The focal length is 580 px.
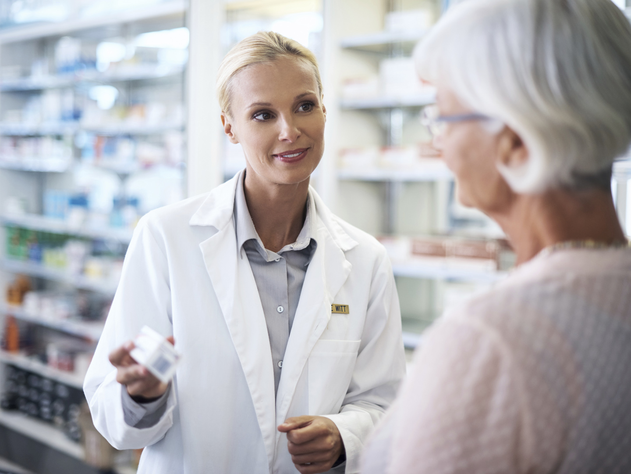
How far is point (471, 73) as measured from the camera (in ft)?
2.39

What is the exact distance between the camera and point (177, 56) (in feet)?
12.0

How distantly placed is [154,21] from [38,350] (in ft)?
8.73

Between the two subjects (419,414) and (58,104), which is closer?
(419,414)

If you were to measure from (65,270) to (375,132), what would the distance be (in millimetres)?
2447

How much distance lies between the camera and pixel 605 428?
2.22ft

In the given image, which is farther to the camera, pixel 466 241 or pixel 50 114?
pixel 50 114

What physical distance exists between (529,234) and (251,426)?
87 centimetres

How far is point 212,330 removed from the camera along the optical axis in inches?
54.0

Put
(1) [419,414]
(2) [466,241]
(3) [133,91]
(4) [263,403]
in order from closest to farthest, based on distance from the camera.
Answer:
(1) [419,414] → (4) [263,403] → (2) [466,241] → (3) [133,91]

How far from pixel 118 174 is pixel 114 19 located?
105 centimetres

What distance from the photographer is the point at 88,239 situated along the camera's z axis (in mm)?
4254

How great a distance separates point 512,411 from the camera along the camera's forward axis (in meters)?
0.63

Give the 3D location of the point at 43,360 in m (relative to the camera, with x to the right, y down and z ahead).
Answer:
(-2.03, 0.92, 4.30)

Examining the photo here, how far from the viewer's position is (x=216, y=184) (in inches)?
135

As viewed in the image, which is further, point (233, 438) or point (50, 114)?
point (50, 114)

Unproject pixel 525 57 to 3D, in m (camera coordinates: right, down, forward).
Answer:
(0.25, -0.22, 0.70)

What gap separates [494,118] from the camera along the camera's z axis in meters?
0.74

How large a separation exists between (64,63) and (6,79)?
53cm

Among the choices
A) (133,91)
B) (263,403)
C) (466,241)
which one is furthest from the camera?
(133,91)

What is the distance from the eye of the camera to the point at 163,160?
3.74 meters

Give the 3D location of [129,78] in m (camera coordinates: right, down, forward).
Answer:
(-1.26, -1.08, 3.92)

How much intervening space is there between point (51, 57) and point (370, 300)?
13.1 feet
